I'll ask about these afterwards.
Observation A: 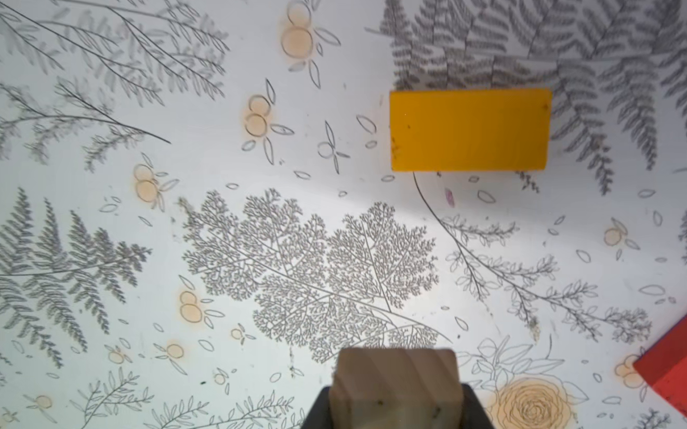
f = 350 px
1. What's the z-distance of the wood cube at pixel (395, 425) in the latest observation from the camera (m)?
0.078 metres
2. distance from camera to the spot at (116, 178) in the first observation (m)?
0.177 metres
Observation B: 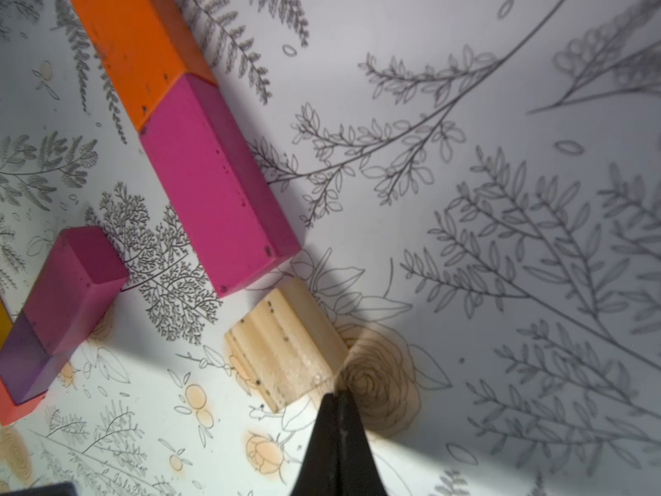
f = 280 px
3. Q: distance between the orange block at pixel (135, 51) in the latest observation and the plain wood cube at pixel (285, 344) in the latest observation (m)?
0.098 metres
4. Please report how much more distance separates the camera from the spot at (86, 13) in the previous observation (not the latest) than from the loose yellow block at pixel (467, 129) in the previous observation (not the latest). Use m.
0.032 metres
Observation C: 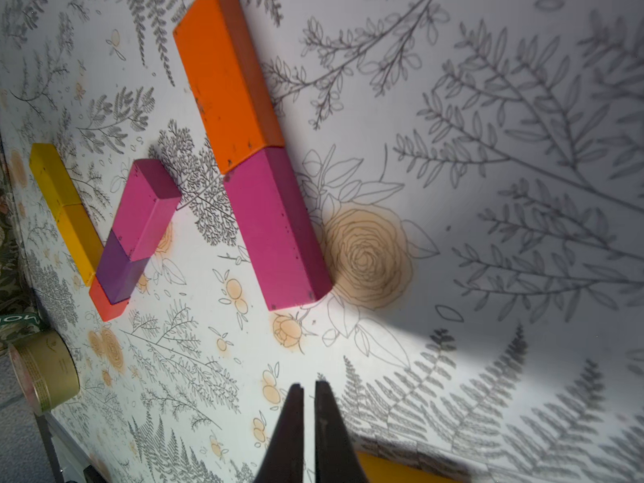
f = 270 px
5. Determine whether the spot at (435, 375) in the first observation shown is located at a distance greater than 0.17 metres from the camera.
nope
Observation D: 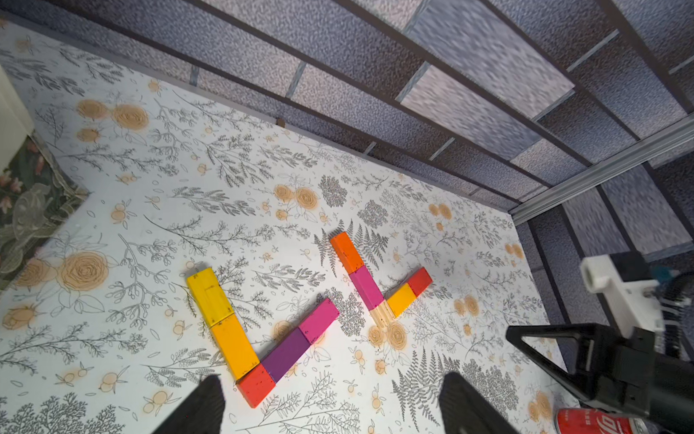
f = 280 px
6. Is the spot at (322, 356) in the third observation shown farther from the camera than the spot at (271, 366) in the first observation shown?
nope
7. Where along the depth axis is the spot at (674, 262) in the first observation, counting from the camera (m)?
0.137 metres
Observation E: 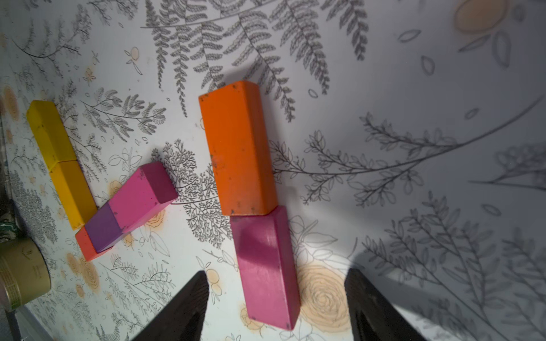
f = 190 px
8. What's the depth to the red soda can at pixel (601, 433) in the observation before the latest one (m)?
0.504 metres
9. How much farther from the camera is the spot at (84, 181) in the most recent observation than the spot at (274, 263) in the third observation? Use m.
0.073 metres
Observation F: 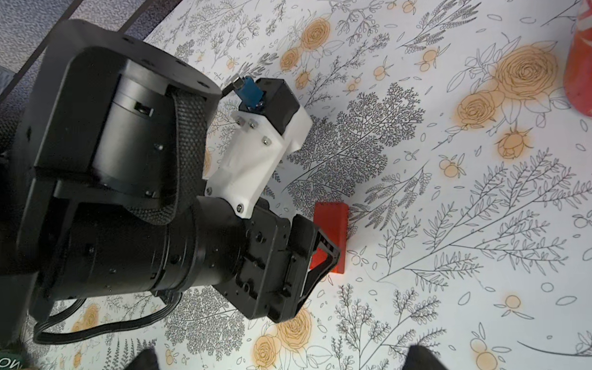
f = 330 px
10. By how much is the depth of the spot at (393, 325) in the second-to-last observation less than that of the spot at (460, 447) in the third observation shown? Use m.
0.043 metres
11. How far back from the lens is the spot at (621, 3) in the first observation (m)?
0.118 metres
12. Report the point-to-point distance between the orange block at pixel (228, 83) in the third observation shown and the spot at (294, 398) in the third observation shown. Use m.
0.109 metres
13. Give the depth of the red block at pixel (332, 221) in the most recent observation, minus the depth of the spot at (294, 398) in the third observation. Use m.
0.217 metres
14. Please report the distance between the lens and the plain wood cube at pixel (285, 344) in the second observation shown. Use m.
0.085 metres
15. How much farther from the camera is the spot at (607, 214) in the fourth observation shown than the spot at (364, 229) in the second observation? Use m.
0.654 metres
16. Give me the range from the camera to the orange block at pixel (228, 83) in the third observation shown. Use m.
0.104 metres
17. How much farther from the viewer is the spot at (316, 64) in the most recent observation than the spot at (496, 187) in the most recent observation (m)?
0.119 metres
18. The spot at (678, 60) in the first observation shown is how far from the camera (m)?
0.118 metres
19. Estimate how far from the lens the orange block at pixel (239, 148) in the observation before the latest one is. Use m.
0.090 metres
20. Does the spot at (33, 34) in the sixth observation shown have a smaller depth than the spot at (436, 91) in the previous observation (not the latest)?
nope
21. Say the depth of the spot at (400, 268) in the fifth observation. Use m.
0.085 metres
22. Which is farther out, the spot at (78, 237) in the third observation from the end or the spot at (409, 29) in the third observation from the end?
the spot at (409, 29) in the third observation from the end
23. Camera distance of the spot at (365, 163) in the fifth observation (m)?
0.083 metres
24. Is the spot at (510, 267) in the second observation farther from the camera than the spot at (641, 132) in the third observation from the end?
nope
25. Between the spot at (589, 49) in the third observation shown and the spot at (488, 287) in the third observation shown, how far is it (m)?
0.062 metres
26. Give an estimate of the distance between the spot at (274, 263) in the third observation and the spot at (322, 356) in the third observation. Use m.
0.051 metres
